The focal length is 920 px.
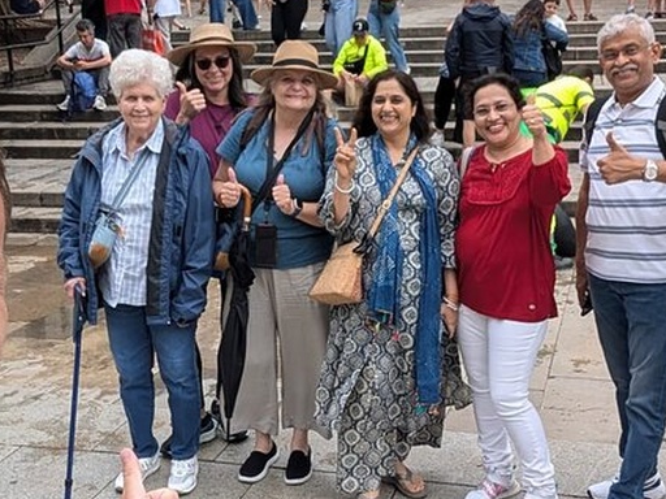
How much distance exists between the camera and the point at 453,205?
12.2ft

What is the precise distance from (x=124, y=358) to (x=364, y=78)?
3534mm

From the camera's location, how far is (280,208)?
3.90m

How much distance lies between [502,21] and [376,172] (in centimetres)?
498

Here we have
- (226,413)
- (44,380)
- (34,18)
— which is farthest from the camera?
(34,18)

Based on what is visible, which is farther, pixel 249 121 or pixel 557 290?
pixel 557 290

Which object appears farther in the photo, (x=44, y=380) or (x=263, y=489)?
(x=44, y=380)

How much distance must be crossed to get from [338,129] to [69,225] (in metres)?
1.23

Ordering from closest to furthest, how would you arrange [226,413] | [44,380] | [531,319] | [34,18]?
[531,319]
[226,413]
[44,380]
[34,18]

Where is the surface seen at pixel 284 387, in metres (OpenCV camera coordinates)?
(-0.21, 0.61, 4.04)

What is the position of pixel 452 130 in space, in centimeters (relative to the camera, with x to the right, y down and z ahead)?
(131, -131, 1021)

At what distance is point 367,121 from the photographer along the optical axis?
12.7 ft

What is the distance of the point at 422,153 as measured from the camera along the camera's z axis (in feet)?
12.3

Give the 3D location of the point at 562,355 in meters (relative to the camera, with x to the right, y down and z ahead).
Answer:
(1.41, 0.65, 5.66)

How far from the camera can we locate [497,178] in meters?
3.59

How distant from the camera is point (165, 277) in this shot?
3847 mm

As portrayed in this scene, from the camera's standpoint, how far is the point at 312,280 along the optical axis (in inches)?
157

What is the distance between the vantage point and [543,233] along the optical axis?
3.56m

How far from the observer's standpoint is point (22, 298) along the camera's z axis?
7309 millimetres

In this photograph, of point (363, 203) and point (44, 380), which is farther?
point (44, 380)

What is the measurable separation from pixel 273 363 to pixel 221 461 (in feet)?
2.02

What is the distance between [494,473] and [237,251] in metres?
1.44

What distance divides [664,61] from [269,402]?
387 inches
